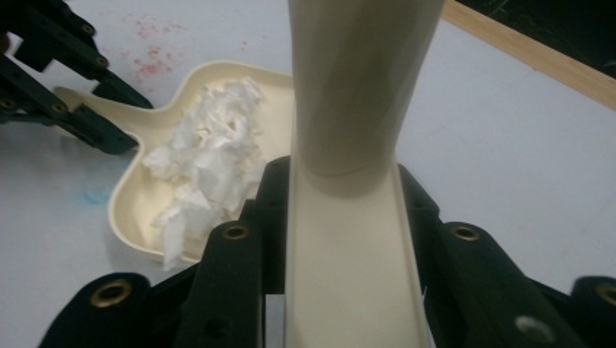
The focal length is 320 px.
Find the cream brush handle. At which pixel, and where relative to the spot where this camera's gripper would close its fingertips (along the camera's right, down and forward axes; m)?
(356, 109), offset (0.002, -0.021, -0.043)

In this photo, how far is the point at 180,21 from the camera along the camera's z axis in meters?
0.353

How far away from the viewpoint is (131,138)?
212mm

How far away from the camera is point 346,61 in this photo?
6.0 cm

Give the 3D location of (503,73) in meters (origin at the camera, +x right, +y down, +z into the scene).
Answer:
(0.199, -0.102, 0.318)

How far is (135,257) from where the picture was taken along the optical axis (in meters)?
0.189

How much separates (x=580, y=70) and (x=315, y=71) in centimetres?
43.8

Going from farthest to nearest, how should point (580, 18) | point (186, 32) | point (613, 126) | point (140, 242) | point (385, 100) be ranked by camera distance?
point (580, 18), point (186, 32), point (613, 126), point (140, 242), point (385, 100)

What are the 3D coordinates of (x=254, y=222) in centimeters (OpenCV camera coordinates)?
(-1.3, 1.3, 8.1)

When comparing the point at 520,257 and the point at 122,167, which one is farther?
the point at 122,167

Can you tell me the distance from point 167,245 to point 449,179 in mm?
196

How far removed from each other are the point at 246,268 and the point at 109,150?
0.194 m

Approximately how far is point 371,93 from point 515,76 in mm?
329

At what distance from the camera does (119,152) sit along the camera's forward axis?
0.706 feet

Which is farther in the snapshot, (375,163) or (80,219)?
(80,219)

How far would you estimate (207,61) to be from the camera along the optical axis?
309mm

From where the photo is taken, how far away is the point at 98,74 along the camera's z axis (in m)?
0.215

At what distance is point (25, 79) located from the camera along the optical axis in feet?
0.563
